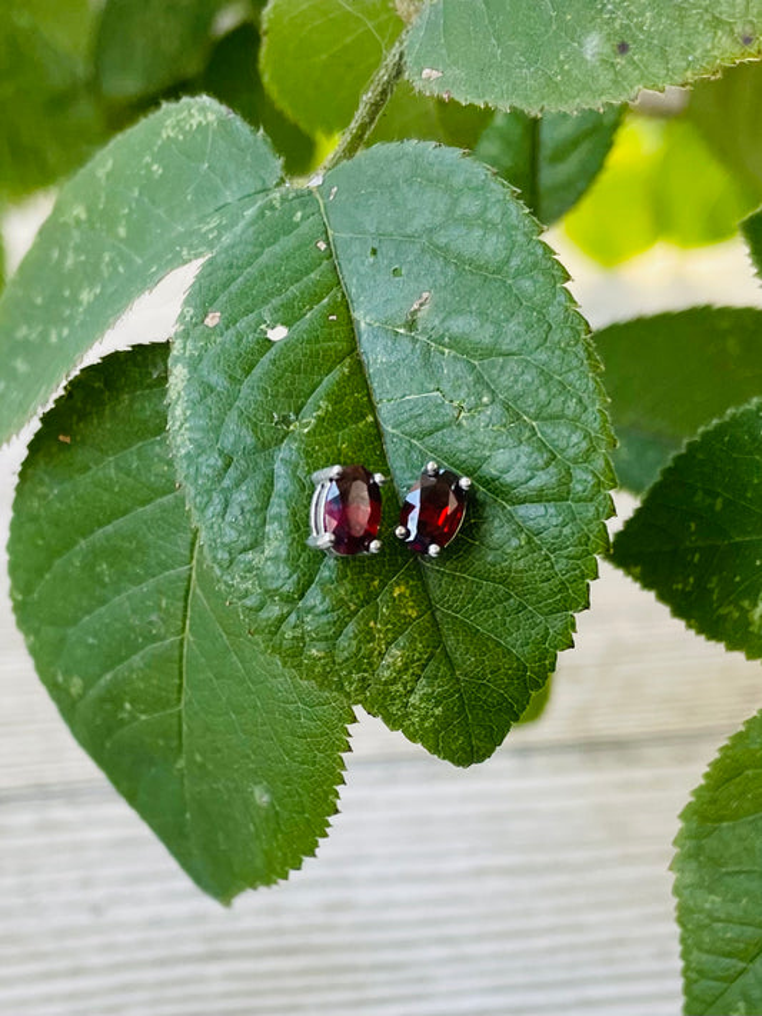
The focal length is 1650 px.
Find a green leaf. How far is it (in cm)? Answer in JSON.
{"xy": [398, 400], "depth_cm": 14.0}
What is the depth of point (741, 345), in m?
0.199
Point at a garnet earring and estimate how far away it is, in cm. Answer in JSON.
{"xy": [433, 510], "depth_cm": 13.4}
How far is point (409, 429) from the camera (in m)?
0.139
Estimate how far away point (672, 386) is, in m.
0.204
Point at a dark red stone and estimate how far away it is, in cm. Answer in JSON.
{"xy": [352, 510], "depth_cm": 13.3}
